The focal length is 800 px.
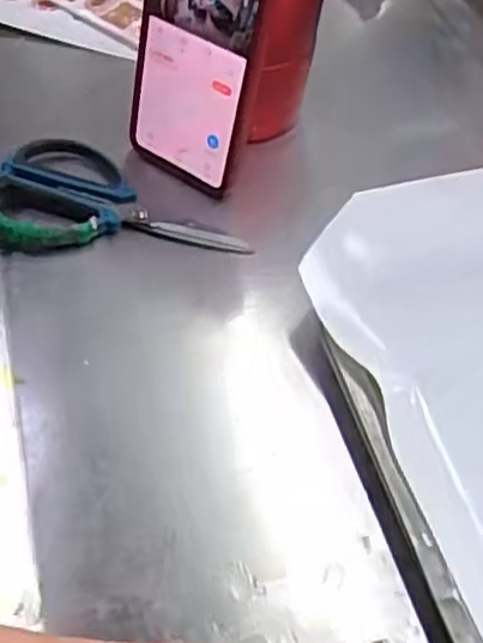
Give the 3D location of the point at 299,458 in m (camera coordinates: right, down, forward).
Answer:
(0.028, 0.067, 0.402)

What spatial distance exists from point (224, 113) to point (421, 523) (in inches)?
9.95

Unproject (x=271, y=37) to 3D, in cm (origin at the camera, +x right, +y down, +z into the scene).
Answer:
(1.7, -16.4, 45.4)

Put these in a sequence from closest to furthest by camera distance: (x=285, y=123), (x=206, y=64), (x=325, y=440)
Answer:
(x=325, y=440)
(x=206, y=64)
(x=285, y=123)

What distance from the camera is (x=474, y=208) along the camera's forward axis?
463mm

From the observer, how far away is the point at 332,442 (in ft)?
1.331

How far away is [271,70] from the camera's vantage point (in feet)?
1.613

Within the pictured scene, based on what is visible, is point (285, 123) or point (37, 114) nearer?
point (285, 123)

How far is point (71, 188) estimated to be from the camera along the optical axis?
485mm

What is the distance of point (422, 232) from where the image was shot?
17.89 inches

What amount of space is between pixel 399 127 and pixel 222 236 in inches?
7.37

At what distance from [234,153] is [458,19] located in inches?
11.47

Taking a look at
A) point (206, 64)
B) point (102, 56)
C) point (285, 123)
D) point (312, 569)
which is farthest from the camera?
point (102, 56)

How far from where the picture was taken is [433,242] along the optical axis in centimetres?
45.2

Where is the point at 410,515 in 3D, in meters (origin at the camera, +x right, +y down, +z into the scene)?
(0.074, 0.086, 0.366)

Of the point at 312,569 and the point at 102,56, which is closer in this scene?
the point at 312,569

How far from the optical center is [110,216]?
0.475m

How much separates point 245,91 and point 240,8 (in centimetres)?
5.1

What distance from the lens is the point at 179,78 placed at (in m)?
0.477

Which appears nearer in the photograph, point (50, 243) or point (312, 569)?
point (312, 569)

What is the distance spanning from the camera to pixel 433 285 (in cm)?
44.6

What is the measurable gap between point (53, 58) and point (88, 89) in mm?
36

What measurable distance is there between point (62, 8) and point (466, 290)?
399 millimetres
